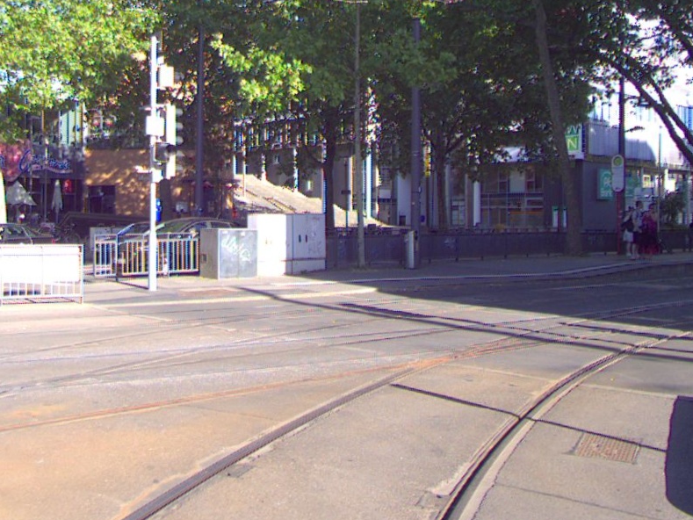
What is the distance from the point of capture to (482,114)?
52.8 meters

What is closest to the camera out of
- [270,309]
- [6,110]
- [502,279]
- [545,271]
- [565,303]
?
[270,309]

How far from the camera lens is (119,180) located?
216ft

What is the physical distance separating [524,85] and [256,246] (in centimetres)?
3760

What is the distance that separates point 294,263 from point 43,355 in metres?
12.7

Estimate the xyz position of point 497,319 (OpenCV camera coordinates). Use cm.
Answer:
(202, 77, 1255)

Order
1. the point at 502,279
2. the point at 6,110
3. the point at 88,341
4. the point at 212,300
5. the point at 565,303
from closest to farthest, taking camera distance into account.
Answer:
the point at 88,341
the point at 212,300
the point at 565,303
the point at 502,279
the point at 6,110

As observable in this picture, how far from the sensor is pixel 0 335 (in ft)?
31.6

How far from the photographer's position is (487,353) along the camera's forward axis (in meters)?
9.42

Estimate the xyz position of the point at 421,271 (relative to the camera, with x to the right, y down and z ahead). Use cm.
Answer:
(158, 24, 1979)

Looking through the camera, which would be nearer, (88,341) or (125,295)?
(88,341)

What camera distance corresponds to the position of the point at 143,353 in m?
8.74

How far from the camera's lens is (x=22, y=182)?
59.1m

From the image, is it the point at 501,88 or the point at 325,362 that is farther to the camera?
the point at 501,88

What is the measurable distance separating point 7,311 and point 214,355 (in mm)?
4634

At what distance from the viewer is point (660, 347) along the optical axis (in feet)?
33.9

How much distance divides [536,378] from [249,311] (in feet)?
17.9

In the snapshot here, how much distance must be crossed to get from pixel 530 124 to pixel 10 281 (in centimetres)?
4653

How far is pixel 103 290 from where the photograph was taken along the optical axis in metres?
14.8

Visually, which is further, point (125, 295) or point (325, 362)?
point (125, 295)

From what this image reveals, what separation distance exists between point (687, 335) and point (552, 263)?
12670mm

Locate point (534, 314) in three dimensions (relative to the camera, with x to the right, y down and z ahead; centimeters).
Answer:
(265, 73, 1323)

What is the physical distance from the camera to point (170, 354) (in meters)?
8.88
